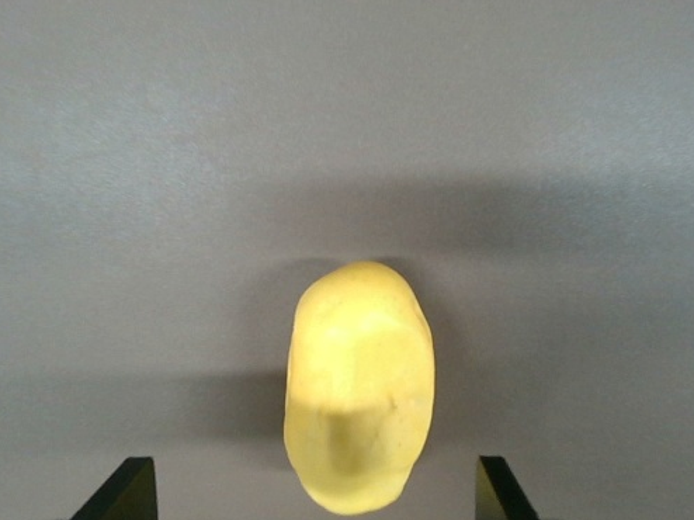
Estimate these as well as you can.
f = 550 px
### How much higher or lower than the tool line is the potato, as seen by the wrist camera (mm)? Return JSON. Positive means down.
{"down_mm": -40}

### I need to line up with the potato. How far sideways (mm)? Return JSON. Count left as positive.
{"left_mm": -13}

